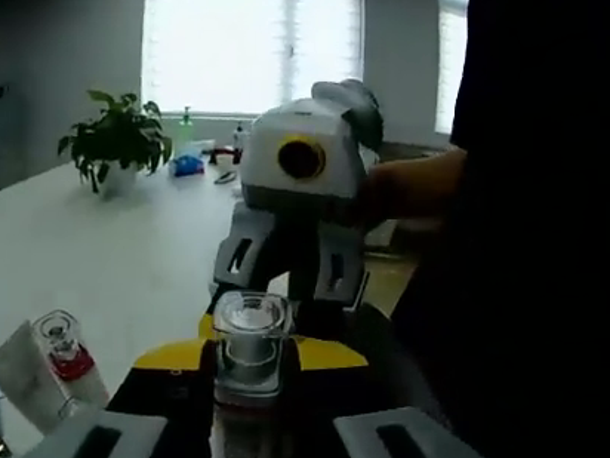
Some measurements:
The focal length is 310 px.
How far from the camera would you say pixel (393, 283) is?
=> I'd estimate 206.9 cm.
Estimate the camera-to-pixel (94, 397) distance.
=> It's roughly 21.0 cm from the lens.
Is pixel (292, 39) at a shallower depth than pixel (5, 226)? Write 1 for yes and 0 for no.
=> 0
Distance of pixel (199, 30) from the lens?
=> About 200.8 cm.
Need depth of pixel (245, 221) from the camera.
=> 19.6 cm or so.
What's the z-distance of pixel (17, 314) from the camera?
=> Its depth is about 34.5 cm.
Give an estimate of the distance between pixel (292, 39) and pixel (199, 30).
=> Approximately 75.6 cm.
